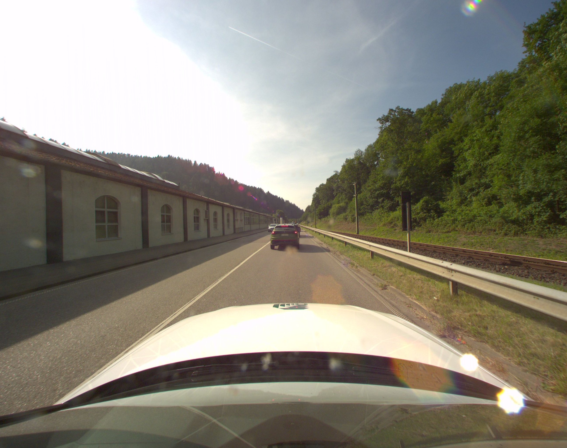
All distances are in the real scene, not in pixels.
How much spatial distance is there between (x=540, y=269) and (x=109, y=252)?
17.1m

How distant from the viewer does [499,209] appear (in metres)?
18.6

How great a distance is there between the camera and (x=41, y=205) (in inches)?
308

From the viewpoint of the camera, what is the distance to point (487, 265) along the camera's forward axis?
278 inches

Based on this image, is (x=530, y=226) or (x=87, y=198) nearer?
(x=87, y=198)

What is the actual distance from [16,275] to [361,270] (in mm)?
10483

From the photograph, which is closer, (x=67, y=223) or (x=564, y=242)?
(x=67, y=223)

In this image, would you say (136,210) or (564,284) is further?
(136,210)

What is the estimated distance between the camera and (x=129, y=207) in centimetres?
1214

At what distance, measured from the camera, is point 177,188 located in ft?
90.8

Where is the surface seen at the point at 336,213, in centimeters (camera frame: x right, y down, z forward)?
(1713, -310, 7335)

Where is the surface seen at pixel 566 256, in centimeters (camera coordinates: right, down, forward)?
(1376, 162, 1047)

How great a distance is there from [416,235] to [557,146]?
12.8 meters

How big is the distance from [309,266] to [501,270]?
586cm

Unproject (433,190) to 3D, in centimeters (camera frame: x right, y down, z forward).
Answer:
(2468, -532, 3575)

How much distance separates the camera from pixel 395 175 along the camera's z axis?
37823 millimetres

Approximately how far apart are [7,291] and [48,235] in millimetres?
4438

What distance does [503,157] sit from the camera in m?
16.6

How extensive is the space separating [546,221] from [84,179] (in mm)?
26193

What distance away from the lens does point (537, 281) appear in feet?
15.3

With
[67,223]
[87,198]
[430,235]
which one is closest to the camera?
[67,223]

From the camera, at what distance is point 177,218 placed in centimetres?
1708

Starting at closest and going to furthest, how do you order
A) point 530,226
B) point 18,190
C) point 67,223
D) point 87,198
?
point 18,190 < point 67,223 < point 87,198 < point 530,226
